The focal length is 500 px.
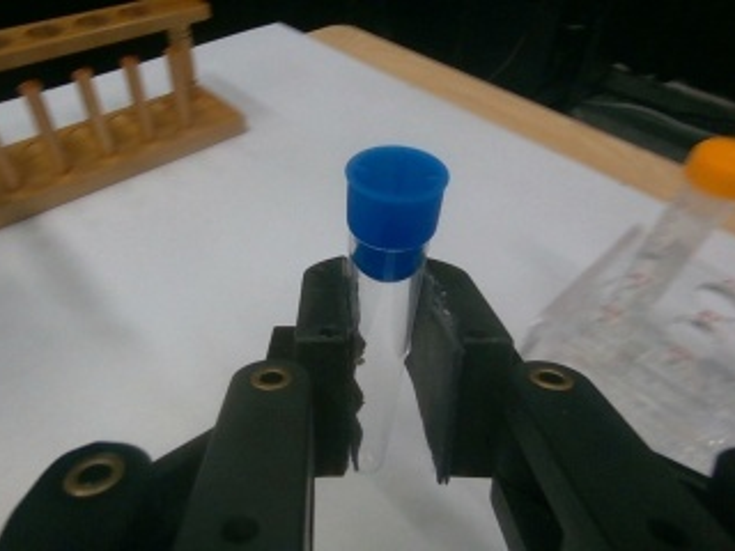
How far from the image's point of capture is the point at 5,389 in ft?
0.710

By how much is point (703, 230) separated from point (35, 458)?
26.8cm

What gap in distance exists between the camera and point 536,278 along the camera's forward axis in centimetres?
29.2

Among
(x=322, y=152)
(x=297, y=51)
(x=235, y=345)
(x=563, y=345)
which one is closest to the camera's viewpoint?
(x=563, y=345)

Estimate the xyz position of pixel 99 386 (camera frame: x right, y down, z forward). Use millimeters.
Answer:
(-124, 51, 222)

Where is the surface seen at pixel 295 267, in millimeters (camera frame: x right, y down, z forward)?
(-42, -5, 285)

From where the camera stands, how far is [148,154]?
1.096ft

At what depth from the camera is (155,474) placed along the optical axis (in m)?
0.059

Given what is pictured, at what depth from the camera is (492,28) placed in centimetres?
139.8

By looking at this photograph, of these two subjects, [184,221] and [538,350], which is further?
[184,221]

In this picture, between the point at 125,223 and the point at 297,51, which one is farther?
the point at 297,51

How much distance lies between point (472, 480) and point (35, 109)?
0.307 m

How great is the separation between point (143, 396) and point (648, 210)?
330 mm

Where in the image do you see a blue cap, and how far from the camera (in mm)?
(393, 265), 70 mm

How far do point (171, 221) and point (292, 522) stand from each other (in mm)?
288

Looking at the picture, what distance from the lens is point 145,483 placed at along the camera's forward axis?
2.15 inches

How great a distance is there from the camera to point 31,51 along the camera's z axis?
0.277 m

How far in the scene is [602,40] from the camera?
149.1cm
